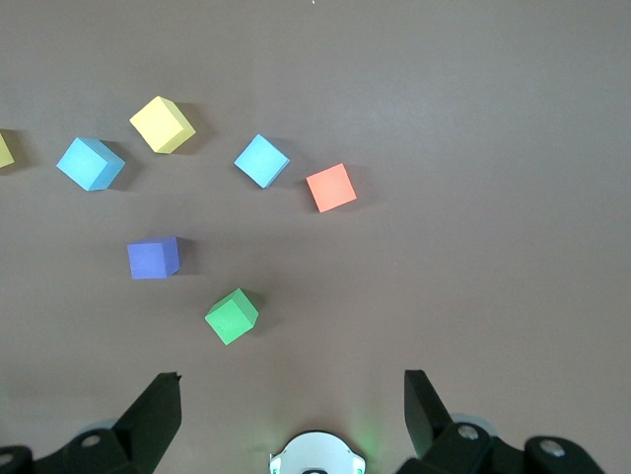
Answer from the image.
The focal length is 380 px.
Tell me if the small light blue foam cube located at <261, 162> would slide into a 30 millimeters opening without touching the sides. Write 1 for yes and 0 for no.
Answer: 0
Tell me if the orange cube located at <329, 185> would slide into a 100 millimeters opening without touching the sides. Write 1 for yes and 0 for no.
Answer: 1
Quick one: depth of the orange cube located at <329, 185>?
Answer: Maybe 604 millimeters.
